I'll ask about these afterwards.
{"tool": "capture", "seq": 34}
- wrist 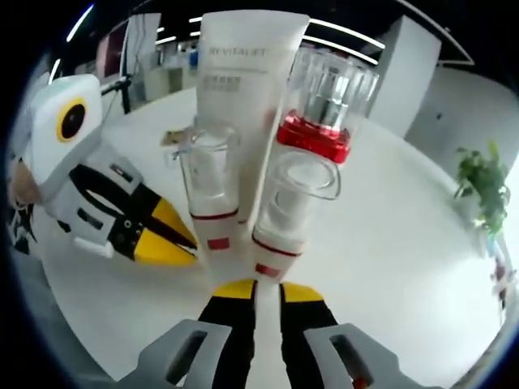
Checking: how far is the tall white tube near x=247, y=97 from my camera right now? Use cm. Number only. 7.7
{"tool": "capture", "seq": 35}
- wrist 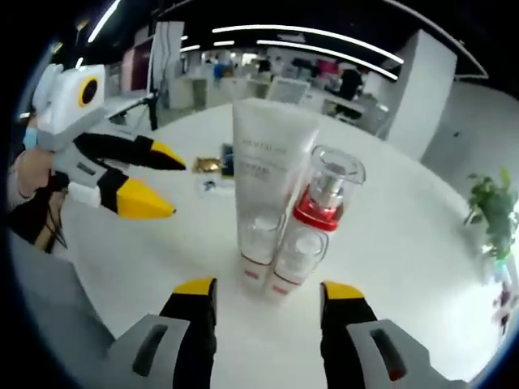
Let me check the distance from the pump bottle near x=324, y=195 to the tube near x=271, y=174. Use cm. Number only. 4.0
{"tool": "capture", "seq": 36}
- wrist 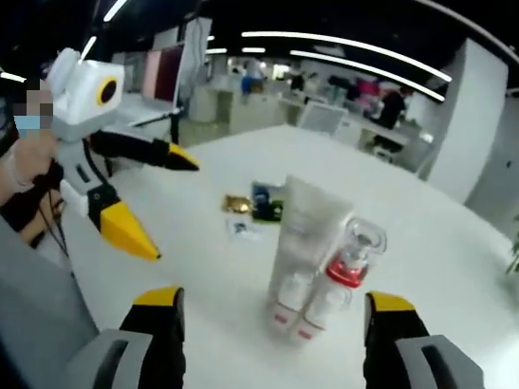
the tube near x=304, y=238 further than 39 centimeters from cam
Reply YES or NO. NO
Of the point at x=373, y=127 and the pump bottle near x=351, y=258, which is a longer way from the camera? point at x=373, y=127
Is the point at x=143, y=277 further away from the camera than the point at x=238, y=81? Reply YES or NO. NO
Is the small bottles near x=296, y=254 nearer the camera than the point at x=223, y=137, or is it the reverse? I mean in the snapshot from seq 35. small bottles near x=296, y=254
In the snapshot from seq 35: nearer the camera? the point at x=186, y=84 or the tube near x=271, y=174 tube near x=271, y=174
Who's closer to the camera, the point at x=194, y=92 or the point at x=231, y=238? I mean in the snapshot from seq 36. point at x=231, y=238
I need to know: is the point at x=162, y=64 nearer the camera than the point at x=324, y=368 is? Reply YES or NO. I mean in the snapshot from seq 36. NO
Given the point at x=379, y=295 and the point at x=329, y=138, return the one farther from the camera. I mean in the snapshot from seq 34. point at x=379, y=295
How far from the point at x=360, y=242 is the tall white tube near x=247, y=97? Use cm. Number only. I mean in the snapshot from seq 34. 20.4
